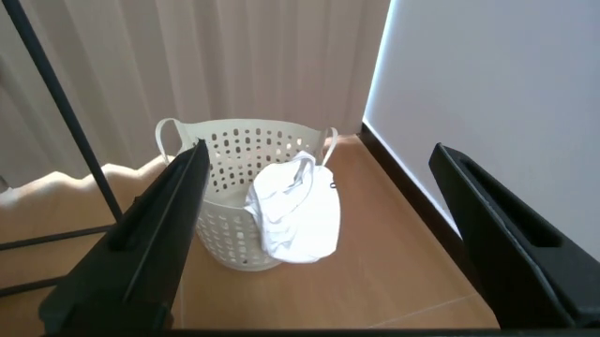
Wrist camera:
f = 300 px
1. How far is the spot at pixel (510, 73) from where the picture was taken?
I'd estimate 0.708 m.
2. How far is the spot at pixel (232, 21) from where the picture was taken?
I'd estimate 0.959 m.
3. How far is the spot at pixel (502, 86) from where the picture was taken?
I'd estimate 0.731 m.
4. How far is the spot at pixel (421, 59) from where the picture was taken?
I'd estimate 0.989 m.
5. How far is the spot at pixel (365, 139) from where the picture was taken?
I'd estimate 1.412 m.
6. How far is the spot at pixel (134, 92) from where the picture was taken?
I'd estimate 1.051 m.
